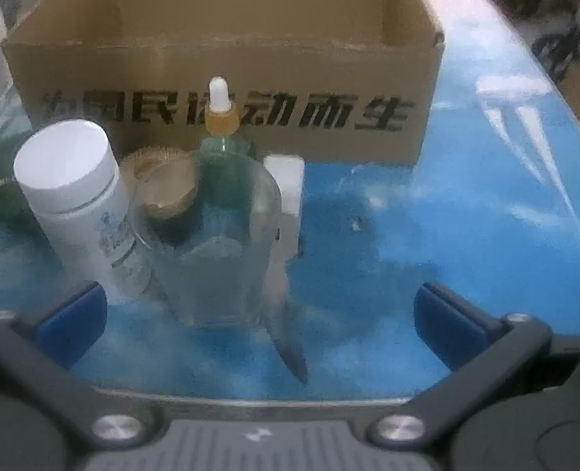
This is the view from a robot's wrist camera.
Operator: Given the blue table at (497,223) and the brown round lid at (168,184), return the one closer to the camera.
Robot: the brown round lid
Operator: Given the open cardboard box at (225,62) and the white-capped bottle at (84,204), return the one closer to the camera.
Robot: the white-capped bottle
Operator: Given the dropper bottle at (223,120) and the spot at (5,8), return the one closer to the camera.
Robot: the dropper bottle at (223,120)
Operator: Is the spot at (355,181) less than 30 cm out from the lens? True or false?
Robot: false
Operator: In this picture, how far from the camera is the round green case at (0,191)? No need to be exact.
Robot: 28 cm
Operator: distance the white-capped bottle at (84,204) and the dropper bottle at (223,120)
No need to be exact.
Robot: 10 cm
